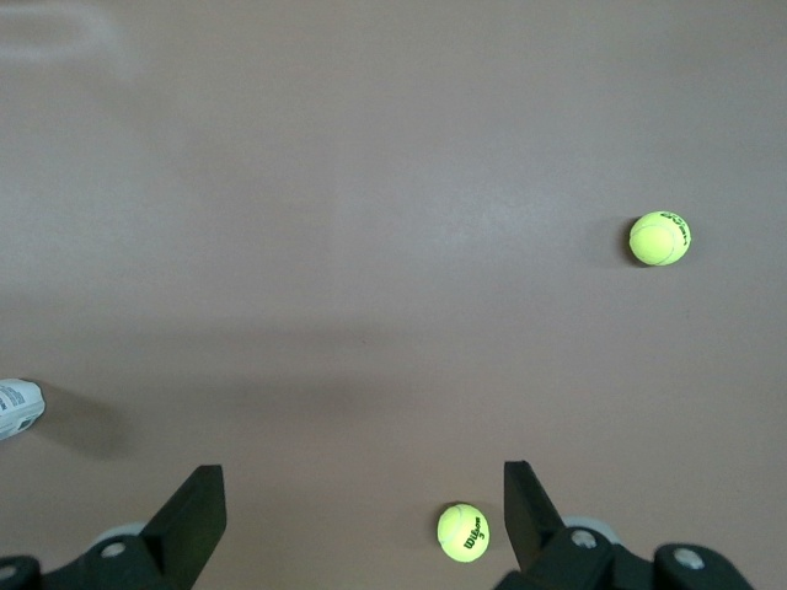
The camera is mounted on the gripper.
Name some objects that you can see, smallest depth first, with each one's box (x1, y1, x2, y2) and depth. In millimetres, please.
- yellow tennis ball: [630, 211, 691, 266], 566 mm
- yellow tennis ball: [438, 504, 489, 563], 605 mm
- white plastic bottle: [0, 379, 45, 440], 622 mm

